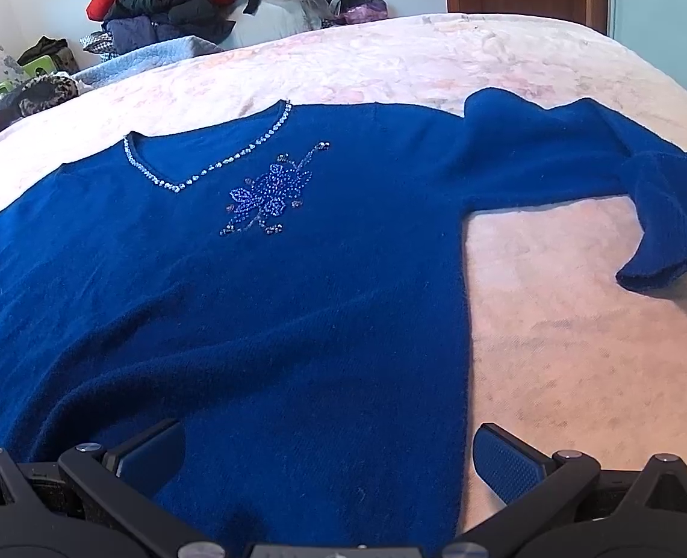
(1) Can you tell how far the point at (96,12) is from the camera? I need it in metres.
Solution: 1.572 metres
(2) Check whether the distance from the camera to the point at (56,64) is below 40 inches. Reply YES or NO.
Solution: NO
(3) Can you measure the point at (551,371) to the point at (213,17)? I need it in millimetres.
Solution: 1919 millimetres
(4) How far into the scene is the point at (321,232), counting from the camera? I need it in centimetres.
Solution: 22.8 centimetres
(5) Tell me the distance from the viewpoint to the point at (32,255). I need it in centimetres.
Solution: 27.0 centimetres
